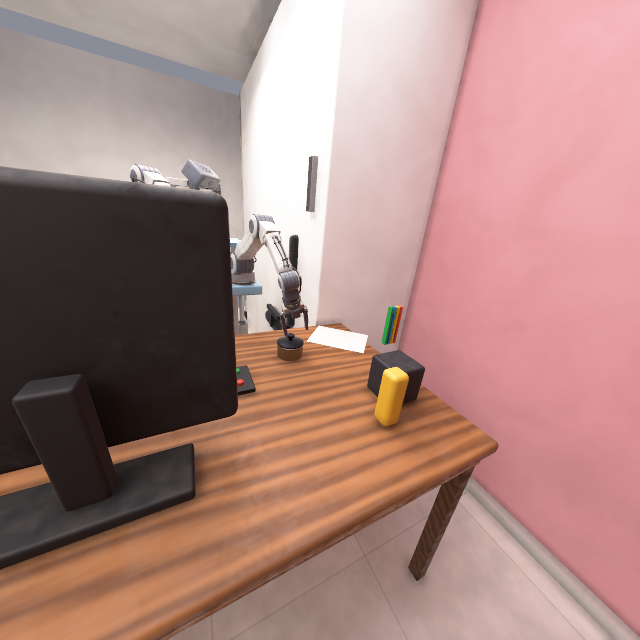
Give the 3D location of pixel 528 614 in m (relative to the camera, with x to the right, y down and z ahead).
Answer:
(0.794, 1.121, 0.941)

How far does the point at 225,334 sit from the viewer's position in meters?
0.52

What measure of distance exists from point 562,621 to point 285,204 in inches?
92.21

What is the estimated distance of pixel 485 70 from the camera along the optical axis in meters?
1.14

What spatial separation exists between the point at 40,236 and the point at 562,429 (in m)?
1.64

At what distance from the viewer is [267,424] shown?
715 mm

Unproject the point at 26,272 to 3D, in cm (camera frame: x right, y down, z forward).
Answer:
(-42.4, -6.9, 35.7)

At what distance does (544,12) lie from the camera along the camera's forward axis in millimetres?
941

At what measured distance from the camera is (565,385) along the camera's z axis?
99.1 cm

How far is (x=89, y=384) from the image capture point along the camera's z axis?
1.465 ft

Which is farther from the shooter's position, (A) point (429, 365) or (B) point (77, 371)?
(A) point (429, 365)

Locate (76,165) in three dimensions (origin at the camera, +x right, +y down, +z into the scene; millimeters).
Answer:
(-2761, -1752, 2801)

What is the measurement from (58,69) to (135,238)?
3967mm

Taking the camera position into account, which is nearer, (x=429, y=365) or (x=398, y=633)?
(x=398, y=633)

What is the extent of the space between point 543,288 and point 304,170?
1261 mm

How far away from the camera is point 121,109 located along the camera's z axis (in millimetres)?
2791

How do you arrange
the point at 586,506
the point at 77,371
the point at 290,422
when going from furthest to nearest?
the point at 586,506, the point at 290,422, the point at 77,371

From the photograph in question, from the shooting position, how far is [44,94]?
8.272ft

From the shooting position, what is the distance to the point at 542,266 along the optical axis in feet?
3.35

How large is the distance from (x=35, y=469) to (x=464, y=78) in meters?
2.14

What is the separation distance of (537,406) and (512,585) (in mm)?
733

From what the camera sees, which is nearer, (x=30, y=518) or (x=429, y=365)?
(x=30, y=518)

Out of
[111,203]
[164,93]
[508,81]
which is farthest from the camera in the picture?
[164,93]
